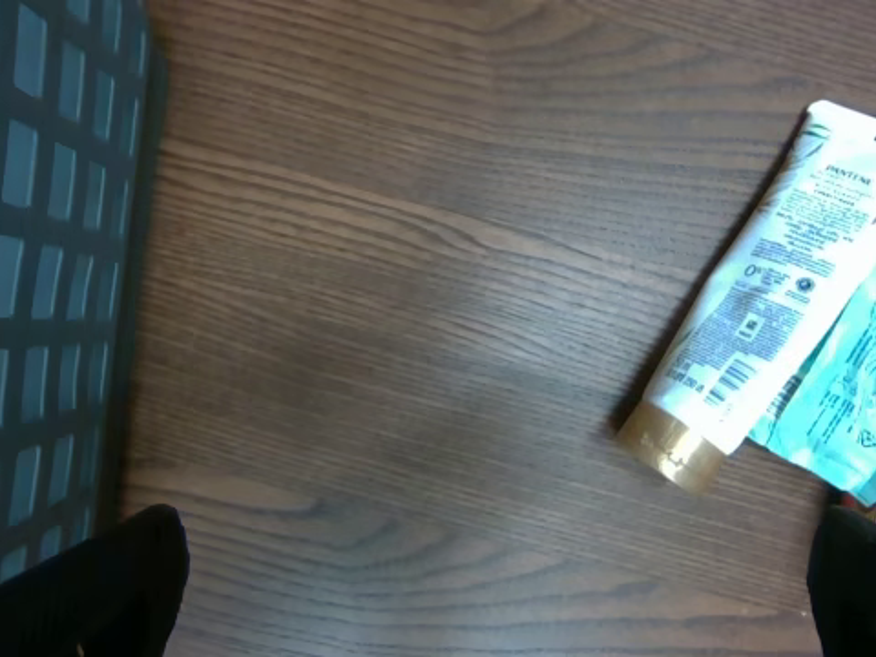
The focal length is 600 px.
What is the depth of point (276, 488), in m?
0.308
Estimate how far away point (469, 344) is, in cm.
31.2
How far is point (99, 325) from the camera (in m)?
0.260
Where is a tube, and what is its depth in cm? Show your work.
Position in the image: (864, 174)
Endpoints: (730, 247), (829, 327)
Apparent span = √((829 − 730)² + (327 − 247)²) = 127 px
Actual span ≈ 6.1 cm
Depth = focal length × actual span / apparent span = 600 × 6.1 / 127 = 28.8 cm
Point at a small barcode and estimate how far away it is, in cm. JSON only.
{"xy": [738, 373], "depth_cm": 27.1}
